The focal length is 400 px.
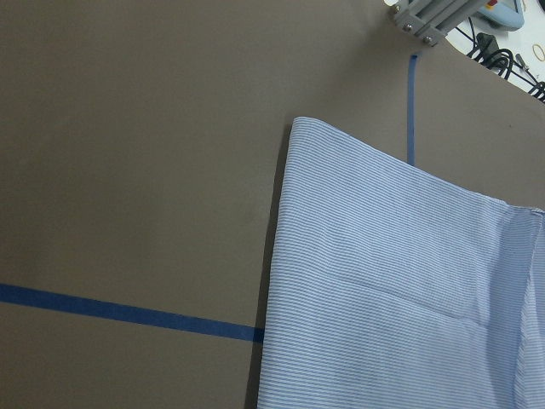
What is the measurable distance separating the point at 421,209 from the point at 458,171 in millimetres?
89

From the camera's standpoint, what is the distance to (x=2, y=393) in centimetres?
21.3

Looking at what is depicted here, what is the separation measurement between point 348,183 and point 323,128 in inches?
2.22

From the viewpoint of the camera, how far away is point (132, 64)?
0.996 ft

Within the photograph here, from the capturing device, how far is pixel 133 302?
257mm

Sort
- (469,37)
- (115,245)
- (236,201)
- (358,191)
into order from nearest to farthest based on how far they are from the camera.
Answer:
(115,245) < (236,201) < (358,191) < (469,37)

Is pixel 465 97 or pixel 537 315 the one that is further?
pixel 465 97

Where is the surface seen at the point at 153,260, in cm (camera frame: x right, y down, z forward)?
(-8.1, 3.6, 27.1)

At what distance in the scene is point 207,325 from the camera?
0.274 meters

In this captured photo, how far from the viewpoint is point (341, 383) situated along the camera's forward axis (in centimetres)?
30.8

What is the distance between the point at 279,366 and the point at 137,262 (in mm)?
125

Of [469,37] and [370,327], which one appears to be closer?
[370,327]

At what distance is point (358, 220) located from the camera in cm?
36.4

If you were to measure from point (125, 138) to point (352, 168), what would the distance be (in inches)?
7.93

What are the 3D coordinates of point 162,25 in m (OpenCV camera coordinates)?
(-0.091, -0.150, 0.326)

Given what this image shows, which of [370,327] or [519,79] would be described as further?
[519,79]

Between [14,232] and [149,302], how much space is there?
9.1cm

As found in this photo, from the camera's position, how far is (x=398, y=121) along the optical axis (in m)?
0.429

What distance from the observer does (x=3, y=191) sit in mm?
241

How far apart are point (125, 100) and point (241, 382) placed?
218mm

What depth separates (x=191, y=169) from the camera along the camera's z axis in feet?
0.990

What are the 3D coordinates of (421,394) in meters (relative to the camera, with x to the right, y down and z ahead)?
(0.127, 0.160, 0.339)

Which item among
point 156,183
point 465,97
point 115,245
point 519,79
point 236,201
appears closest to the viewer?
point 115,245
